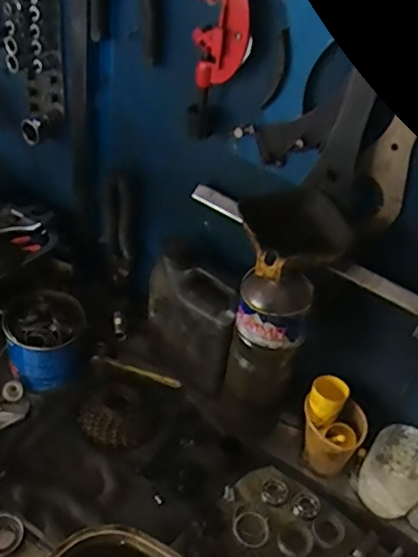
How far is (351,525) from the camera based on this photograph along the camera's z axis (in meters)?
0.64

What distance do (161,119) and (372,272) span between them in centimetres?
28.0

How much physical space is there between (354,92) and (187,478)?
44.6 centimetres

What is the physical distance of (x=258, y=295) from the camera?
1.924 feet

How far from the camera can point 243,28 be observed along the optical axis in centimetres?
53.3

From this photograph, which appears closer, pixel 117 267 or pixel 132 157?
pixel 132 157

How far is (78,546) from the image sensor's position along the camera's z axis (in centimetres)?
55.8

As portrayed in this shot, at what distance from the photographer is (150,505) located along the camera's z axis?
24.74 inches

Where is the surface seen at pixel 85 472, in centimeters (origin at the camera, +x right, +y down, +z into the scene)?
(-14.3, 22.6, 64.9)

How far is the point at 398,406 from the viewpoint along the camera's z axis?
2.233ft

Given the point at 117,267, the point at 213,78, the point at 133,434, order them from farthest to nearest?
the point at 117,267 → the point at 133,434 → the point at 213,78

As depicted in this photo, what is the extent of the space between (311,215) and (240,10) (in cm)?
19.4

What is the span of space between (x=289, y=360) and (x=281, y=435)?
0.494 feet

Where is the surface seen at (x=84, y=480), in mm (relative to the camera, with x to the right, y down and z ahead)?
(-143, 233, 641)

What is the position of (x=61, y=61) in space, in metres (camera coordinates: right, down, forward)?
(-0.178, -0.260, 0.697)

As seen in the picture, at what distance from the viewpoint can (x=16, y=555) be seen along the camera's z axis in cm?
56.7

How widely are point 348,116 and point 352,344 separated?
0.893 ft

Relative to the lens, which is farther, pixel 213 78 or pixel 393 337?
pixel 393 337

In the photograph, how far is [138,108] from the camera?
660 mm

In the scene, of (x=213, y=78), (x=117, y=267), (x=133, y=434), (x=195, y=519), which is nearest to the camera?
(x=213, y=78)

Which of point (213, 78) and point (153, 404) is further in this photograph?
point (153, 404)

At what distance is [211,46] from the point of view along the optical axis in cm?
54.5

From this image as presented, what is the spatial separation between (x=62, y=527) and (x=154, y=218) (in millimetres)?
367
